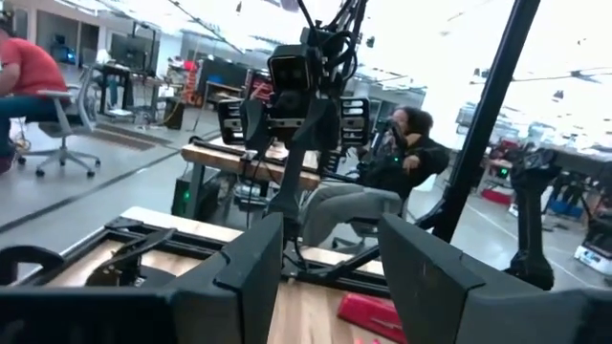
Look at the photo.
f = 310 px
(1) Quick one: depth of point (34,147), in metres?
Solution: 3.37 m
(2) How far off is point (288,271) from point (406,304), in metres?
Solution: 0.64 m
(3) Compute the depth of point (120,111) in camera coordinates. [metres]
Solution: 5.26 m
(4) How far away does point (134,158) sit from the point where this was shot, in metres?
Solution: 3.99 m
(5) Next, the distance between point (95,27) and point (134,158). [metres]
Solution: 2.73 m
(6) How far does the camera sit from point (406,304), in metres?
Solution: 0.08 m
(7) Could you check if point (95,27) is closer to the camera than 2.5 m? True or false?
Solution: false
